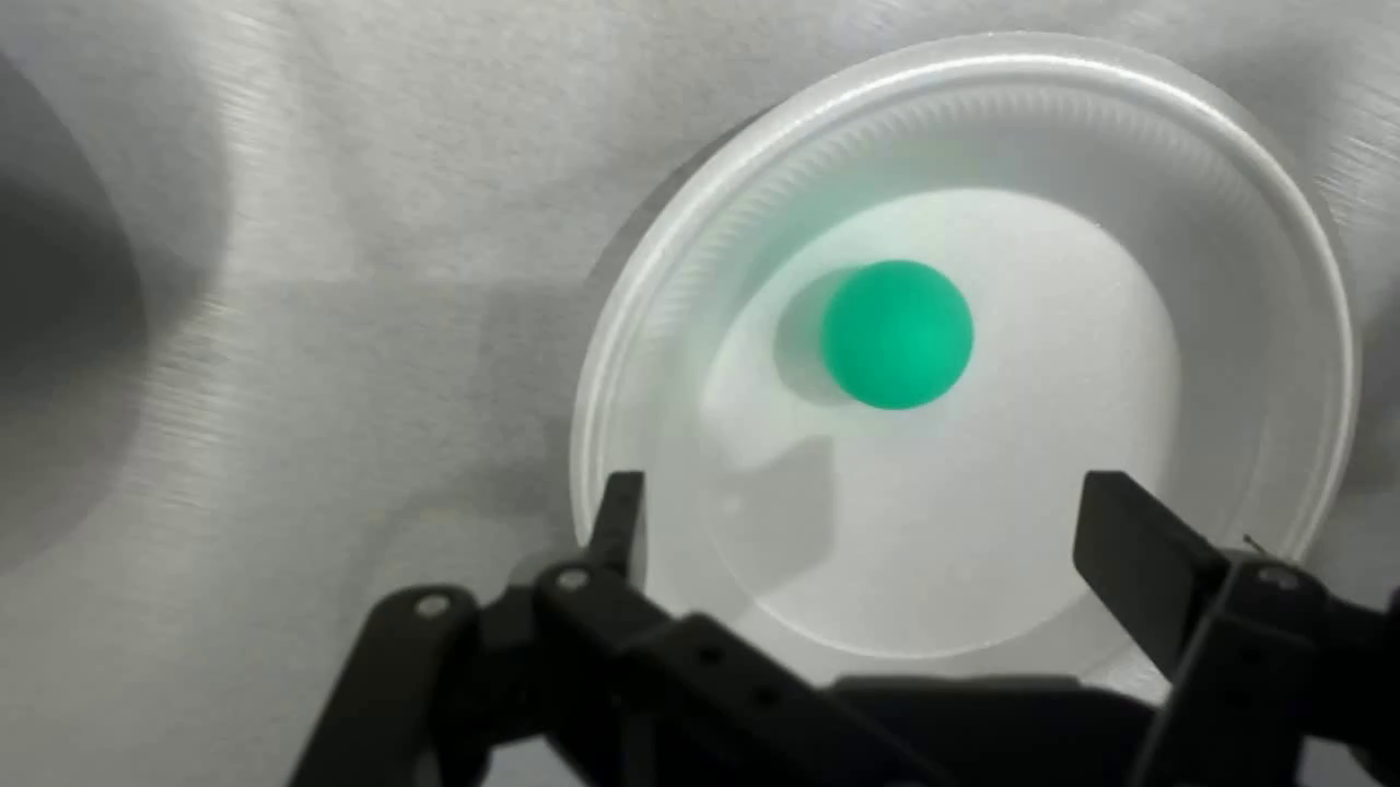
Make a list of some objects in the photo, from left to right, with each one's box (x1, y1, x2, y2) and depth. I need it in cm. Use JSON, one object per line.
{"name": "white foam bowl", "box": [572, 34, 1358, 696], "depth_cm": 23.9}
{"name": "green ball", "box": [820, 260, 973, 410], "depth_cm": 19.9}

